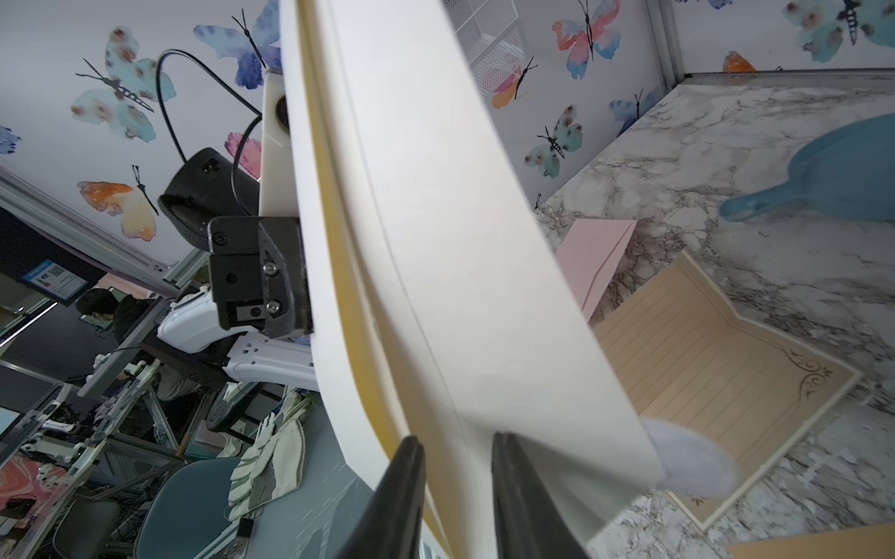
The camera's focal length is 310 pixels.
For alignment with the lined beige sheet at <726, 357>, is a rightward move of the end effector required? yes
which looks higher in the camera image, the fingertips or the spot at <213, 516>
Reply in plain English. The fingertips are higher in the camera image.
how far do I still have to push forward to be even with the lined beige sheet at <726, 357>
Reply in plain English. The fingertips would draw level with the lined beige sheet at <726, 357> after a forward move of 200mm.
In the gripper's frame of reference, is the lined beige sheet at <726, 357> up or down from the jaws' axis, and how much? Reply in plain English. The up/down offset of the lined beige sheet at <726, 357> from the tool axis, in the tool frame, is 130mm down.
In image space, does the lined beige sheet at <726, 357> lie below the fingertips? No.
